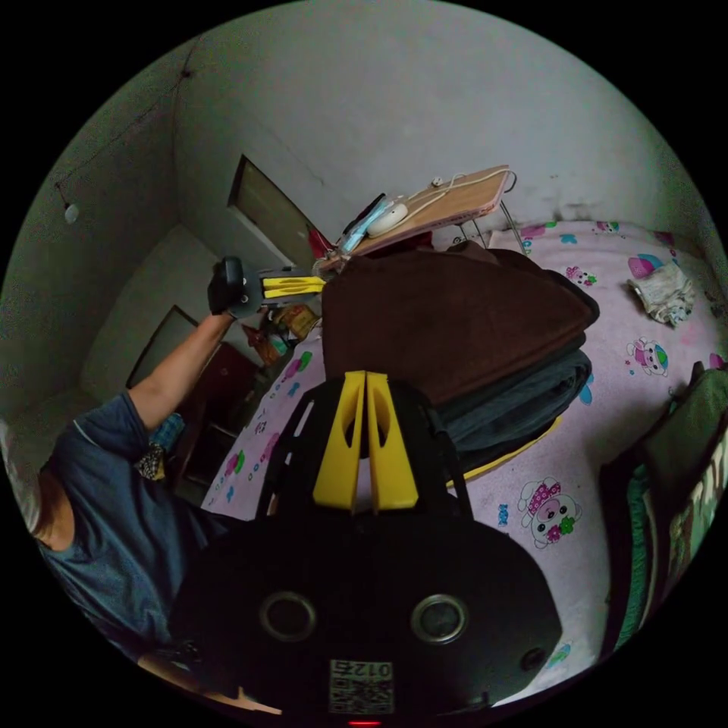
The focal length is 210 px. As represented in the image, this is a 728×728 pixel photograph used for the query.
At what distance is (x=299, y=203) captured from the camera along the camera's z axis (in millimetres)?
1218

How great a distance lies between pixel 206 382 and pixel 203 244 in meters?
2.312

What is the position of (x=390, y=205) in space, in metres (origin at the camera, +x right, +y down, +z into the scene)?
(0.068, -0.452, 0.486)

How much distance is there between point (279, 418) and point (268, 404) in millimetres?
202

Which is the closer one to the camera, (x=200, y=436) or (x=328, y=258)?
(x=328, y=258)

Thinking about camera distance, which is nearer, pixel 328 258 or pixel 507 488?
pixel 507 488

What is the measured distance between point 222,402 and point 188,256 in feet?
8.088

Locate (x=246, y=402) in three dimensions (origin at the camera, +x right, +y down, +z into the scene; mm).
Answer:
(-1904, 523, 3086)

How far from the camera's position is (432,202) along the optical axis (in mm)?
428

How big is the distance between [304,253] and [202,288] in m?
2.301

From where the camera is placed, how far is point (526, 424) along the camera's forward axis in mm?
194

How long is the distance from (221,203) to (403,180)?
6.659 ft

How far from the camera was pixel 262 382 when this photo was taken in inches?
127.58

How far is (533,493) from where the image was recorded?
0.267 metres

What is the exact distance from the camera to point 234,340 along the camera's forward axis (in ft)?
9.936

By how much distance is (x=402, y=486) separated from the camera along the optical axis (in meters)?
0.062

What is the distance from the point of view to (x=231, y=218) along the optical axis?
1.675m

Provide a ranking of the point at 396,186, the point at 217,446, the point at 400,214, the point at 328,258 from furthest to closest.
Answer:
the point at 217,446
the point at 396,186
the point at 328,258
the point at 400,214

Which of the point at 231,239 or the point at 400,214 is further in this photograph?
the point at 231,239

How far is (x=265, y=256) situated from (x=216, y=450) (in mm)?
2268

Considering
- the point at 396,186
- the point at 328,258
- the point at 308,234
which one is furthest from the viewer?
the point at 308,234

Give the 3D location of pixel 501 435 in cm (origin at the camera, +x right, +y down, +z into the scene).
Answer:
(15.5, 7.5, 20.7)

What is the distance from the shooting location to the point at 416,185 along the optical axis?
2.547 feet
